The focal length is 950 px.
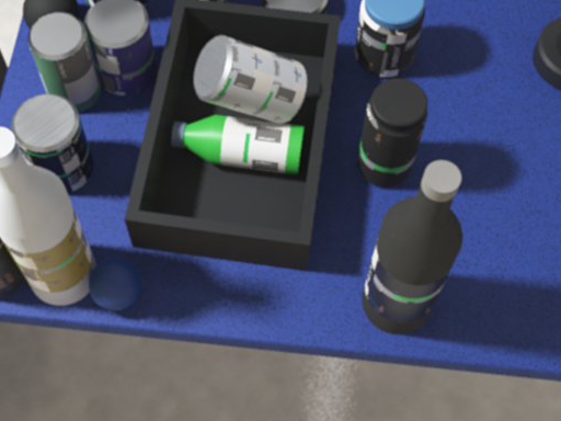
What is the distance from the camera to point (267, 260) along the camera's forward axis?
1.055 m

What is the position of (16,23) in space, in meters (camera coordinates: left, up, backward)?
(0.663, 0.470, -2.345)

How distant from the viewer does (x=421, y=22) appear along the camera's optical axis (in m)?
1.103

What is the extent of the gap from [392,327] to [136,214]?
0.299 metres

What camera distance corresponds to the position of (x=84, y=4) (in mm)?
1221

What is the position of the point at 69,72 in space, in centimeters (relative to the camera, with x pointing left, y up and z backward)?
(24.1, 15.7, -107.1)

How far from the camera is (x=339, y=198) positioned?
1.108 metres

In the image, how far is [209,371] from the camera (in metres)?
1.977

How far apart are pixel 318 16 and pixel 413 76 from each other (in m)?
0.147

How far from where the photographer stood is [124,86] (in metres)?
1.138

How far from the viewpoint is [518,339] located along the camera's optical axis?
104.0 centimetres

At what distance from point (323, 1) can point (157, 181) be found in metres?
0.314

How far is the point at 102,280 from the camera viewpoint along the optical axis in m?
1.001

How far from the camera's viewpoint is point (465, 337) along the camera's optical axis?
1.040 metres

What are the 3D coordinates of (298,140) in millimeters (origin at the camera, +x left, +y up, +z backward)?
(-20, 79, -1072)

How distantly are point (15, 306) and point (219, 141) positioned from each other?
0.292 metres
